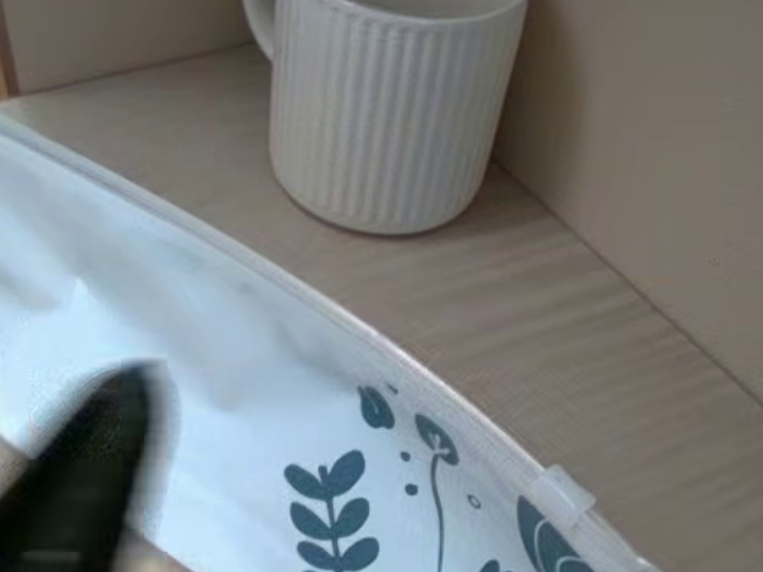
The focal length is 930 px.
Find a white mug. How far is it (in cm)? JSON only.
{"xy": [388, 26], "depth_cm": 30.0}
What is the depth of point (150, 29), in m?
0.41
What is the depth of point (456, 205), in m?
0.37
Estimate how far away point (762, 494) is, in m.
0.31
